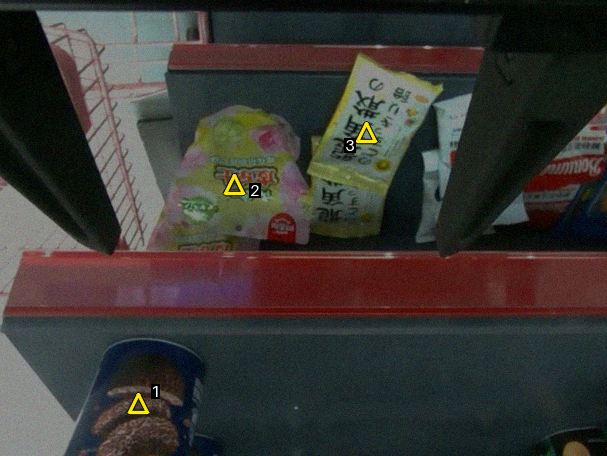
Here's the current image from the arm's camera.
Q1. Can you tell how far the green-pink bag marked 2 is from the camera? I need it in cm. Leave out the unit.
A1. 51.1

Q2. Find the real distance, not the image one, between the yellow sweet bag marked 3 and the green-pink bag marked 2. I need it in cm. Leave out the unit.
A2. 21.6

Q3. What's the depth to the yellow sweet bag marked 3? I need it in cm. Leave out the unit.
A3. 60.6

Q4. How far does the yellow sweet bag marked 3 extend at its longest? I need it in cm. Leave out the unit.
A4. 18.0

